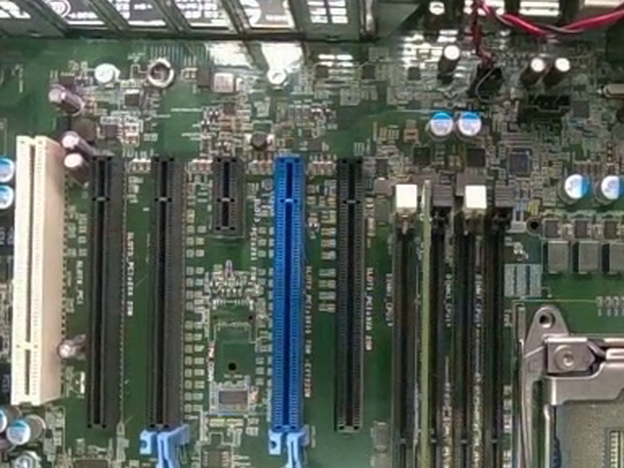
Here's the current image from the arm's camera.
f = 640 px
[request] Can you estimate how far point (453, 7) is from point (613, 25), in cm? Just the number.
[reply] 5.4
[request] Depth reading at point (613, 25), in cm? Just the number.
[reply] 20.6
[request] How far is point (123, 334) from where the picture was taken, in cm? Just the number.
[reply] 22.3
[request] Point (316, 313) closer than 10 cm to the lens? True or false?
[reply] False
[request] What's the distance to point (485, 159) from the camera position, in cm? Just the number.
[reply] 21.8
